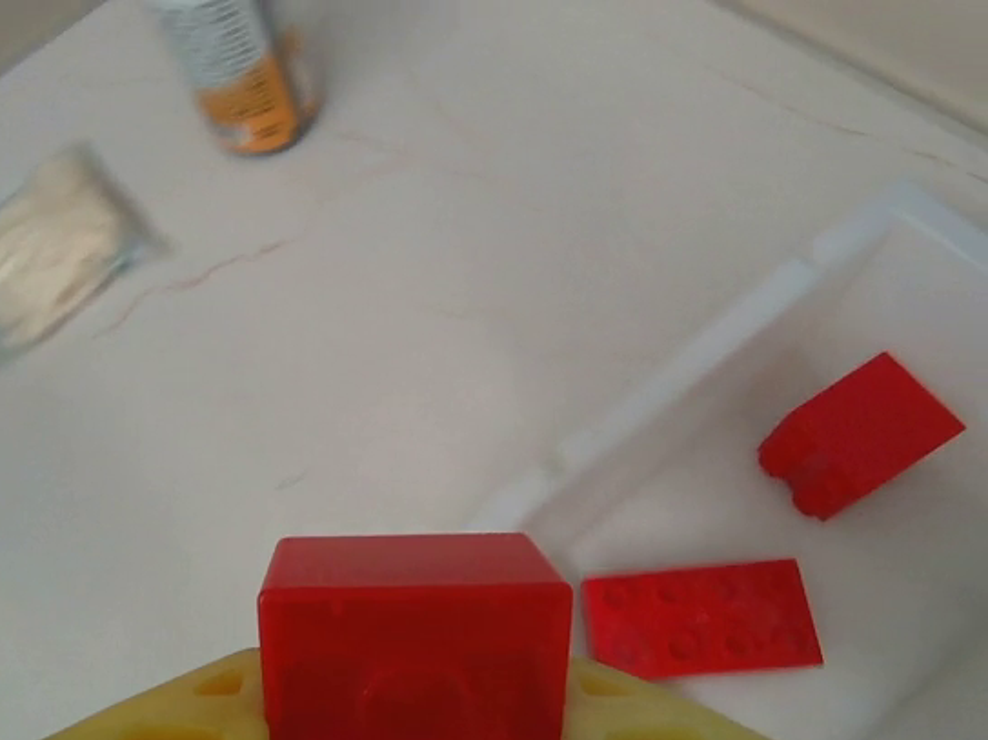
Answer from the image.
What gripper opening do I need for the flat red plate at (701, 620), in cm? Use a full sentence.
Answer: To grasp the flat red plate at (701, 620), the gripper must open about 3.1 cm.
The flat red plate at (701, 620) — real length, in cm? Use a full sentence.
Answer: At its longest, the flat red plate at (701, 620) measures roughly 6.5 cm.
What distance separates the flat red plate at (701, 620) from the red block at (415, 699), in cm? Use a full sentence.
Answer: The actual distance between the flat red plate at (701, 620) and the red block at (415, 699) is close to 17.1 cm.
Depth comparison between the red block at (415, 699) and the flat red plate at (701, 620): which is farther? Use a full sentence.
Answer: In terms of distance to the camera, between the red block at (415, 699) and the flat red plate at (701, 620) the larger belongs to the flat red plate.
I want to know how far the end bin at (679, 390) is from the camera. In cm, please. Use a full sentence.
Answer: The depth of the end bin at (679, 390) is 18.4 cm.
